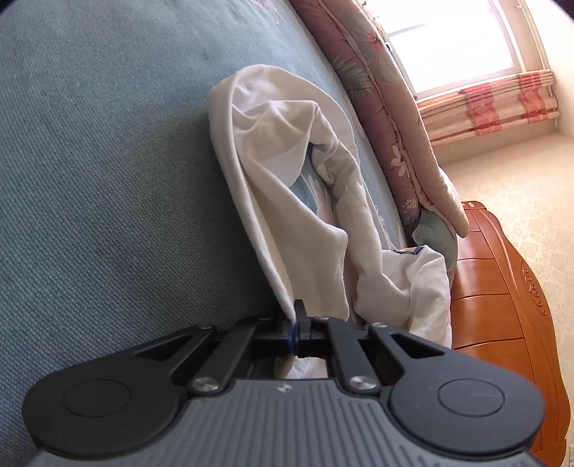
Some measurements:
Q1. How far are the spot at pixel [475, 142] and the spot at pixel [362, 146] from each other? Measure in meters.
A1. I'd say 2.295 meters.

Q2. How far away from the viewer does the spot at pixel [480, 314] sit? Measure in meters.
A2. Roughly 0.924 meters from the viewpoint.

Q3. what is distance between the spot at pixel [457, 125] and the spot at pixel [320, 285]
Measure in meters.
A3. The distance is about 2.634 meters.

Q4. Find the distance between the spot at pixel [267, 386] and the camera. Measure in meters.
A4. About 0.059 meters.

Q5. What distance is there between the spot at pixel [480, 314] and the spot at pixel [267, 386]? Measure in meters.
A5. It's about 1.264 meters.

